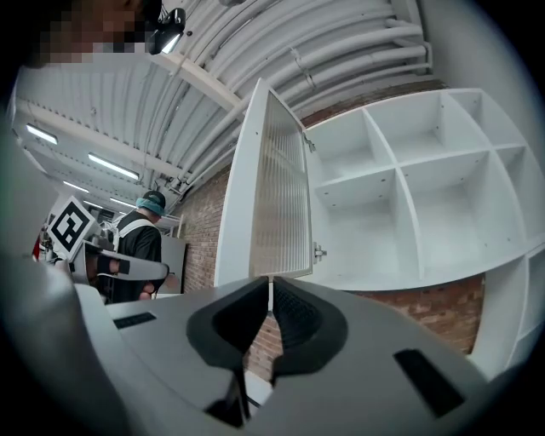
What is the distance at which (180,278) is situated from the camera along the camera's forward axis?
5.183 feet

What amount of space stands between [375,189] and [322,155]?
0.359 meters

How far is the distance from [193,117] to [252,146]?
72.56 inches

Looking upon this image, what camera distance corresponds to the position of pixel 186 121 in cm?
130.8

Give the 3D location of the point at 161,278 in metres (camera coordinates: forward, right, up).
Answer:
(0.147, -0.170, -0.095)

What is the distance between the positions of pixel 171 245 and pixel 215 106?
1970 millimetres

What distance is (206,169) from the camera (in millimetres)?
1694

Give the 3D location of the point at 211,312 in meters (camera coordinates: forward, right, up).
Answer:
(0.051, -0.031, -0.048)

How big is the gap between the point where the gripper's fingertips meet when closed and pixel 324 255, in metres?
0.356

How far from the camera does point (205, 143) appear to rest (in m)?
1.257

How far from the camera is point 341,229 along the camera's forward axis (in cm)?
51.4

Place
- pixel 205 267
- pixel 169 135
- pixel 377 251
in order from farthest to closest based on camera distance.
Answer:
1. pixel 169 135
2. pixel 205 267
3. pixel 377 251

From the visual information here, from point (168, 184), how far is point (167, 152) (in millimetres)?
961

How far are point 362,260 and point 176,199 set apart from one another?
373.4 centimetres

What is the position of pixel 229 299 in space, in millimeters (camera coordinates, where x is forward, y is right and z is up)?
(65, -26, -49)

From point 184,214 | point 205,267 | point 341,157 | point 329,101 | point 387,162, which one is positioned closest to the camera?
point 387,162

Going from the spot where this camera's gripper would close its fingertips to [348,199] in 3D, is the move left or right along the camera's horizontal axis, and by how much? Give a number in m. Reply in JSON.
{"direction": "right", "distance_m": 0.293}

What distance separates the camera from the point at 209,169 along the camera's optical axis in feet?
5.526

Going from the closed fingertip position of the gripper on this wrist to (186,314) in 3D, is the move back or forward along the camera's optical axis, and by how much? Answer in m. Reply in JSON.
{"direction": "back", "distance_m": 0.062}

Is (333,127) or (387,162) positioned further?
(333,127)

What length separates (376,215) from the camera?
438 mm

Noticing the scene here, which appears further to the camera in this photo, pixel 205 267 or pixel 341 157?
pixel 205 267

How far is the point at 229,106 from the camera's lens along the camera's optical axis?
1006 mm

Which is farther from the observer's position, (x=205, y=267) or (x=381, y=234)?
(x=205, y=267)

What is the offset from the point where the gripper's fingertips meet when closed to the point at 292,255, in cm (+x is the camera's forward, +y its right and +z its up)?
(14.9, 4.6, -2.8)

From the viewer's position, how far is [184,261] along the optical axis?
1.821 m

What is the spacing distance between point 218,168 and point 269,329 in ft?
6.442
